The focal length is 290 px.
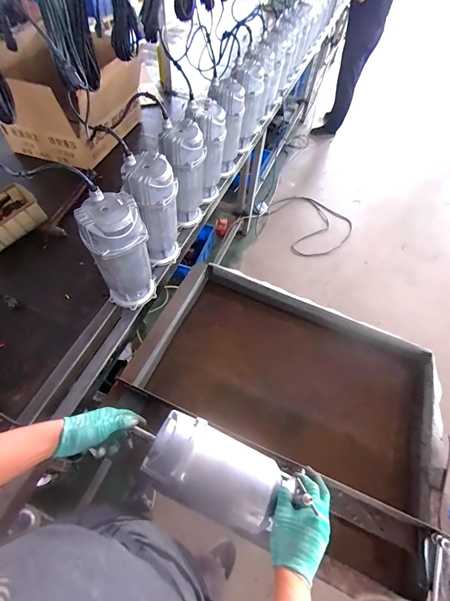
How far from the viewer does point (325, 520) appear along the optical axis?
46.6cm

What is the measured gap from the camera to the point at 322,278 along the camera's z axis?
78.18 inches

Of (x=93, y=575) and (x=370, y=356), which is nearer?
(x=93, y=575)

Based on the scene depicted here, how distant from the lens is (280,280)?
2007mm

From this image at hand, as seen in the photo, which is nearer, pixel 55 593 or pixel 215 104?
pixel 55 593

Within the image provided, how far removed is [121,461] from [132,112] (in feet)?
4.947

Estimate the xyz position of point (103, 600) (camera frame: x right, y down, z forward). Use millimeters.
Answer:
(-118, 293, 284)

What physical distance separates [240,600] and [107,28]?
1.887m

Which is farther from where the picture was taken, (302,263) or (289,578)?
(302,263)

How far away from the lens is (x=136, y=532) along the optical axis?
16.28 inches

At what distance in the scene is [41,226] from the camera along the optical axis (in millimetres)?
950

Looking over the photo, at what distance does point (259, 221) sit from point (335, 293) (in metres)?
0.768

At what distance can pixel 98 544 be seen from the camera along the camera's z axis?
0.338 metres

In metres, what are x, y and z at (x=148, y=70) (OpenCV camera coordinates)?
(-0.461, -1.389, 1.753)

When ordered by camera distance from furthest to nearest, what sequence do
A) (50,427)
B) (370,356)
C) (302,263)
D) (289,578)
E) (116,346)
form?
1. (302,263)
2. (370,356)
3. (116,346)
4. (50,427)
5. (289,578)

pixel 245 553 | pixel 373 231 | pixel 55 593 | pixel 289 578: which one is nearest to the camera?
pixel 55 593

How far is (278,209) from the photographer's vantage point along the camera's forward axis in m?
2.329

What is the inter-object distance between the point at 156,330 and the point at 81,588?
1.752 feet

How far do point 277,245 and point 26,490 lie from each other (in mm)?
1894

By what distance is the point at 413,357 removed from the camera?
81.1cm

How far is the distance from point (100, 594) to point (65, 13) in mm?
1078

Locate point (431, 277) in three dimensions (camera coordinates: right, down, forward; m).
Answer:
(1.560, -0.175, 2.186)

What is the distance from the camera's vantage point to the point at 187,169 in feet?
2.687
